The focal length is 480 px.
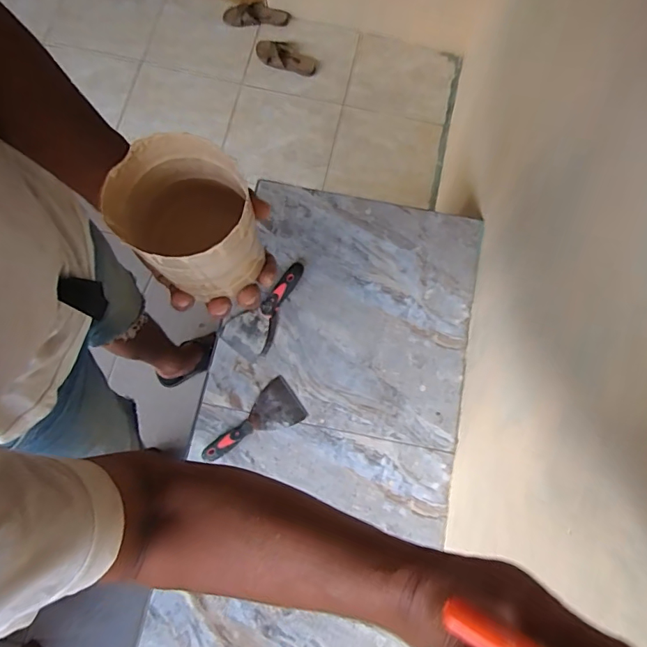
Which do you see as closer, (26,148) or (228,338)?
(26,148)

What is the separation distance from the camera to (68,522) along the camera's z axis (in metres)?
0.287

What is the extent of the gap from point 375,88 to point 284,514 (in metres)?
1.632

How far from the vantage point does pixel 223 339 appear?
0.921 m

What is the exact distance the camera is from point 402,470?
0.887 meters

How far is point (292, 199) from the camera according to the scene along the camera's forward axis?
3.310 feet

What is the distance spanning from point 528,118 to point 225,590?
5.369 ft

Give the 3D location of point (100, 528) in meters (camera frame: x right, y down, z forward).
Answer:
(-0.141, 0.129, 0.300)

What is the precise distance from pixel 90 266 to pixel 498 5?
1.559 meters

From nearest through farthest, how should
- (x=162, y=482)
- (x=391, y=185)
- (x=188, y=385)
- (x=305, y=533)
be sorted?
(x=305, y=533) < (x=162, y=482) < (x=188, y=385) < (x=391, y=185)

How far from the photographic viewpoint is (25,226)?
0.396 metres

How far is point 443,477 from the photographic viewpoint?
891 mm

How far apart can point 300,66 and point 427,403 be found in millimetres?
1335

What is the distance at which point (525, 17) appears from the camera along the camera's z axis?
1519 millimetres

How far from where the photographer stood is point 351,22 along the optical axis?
5.524 ft

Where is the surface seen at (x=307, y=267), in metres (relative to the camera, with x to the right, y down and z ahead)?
(-0.032, -0.114, 0.968)

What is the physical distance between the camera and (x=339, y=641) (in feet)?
2.615

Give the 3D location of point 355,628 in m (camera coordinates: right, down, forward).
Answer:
(0.055, 0.520, 0.813)

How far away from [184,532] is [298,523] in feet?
0.271

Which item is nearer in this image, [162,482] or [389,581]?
[389,581]

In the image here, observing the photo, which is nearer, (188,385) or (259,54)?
(188,385)

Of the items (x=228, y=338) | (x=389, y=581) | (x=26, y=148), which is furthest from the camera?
(x=228, y=338)

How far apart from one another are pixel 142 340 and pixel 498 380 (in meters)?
0.776
